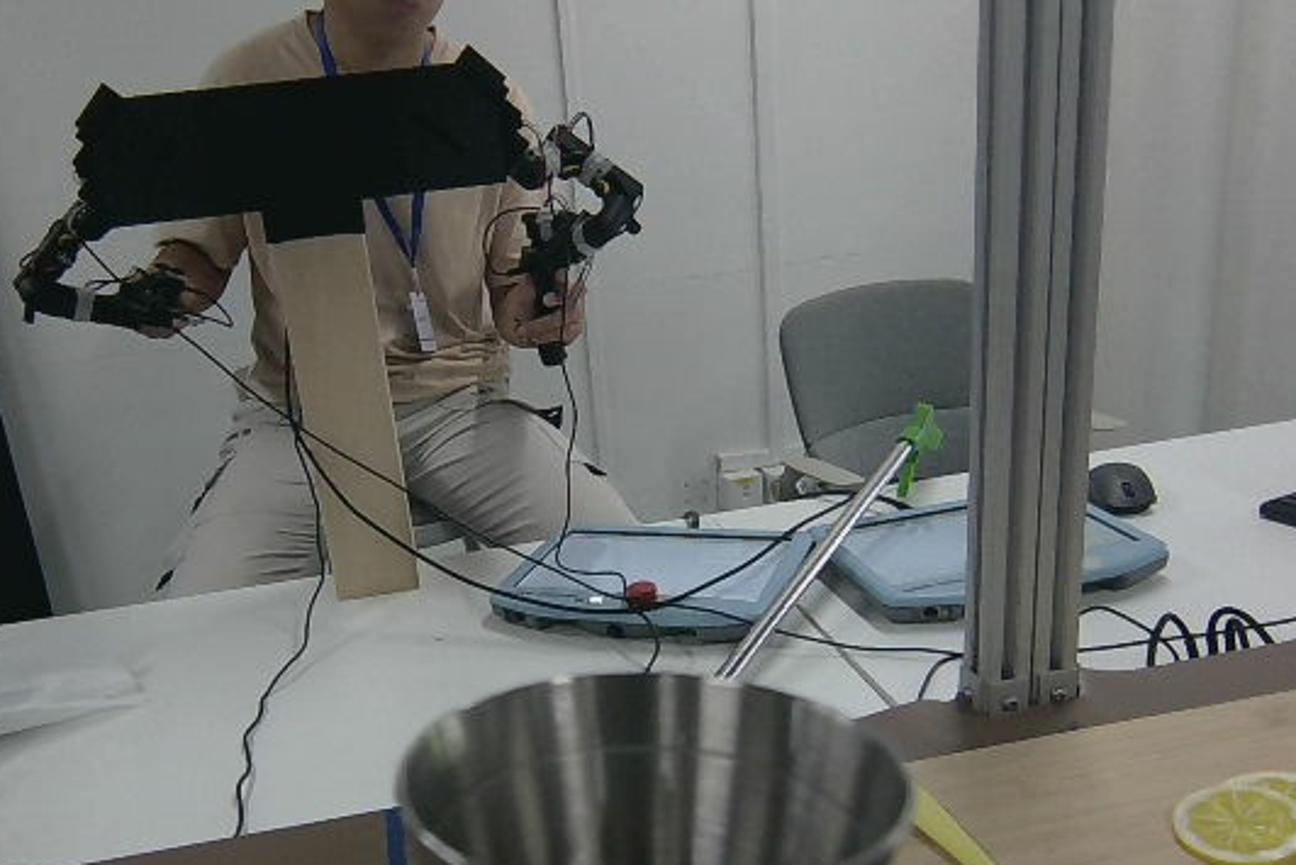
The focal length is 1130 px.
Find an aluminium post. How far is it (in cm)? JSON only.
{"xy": [1036, 308], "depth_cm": 62.3}
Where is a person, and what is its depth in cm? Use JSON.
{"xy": [390, 261], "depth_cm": 161.5}
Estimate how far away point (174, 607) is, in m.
1.309
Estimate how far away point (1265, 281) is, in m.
2.356
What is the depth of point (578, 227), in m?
1.237
